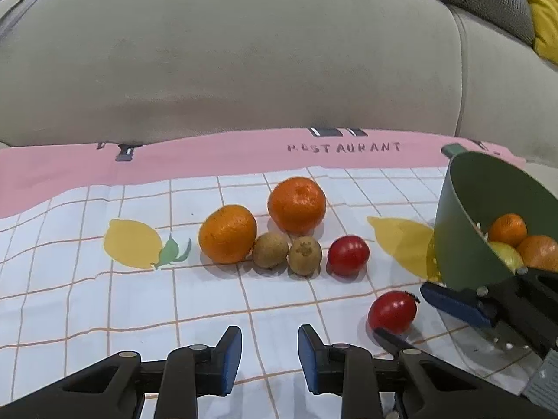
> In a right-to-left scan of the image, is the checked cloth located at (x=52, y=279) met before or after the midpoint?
After.
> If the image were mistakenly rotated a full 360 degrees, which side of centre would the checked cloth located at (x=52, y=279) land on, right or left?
Left.
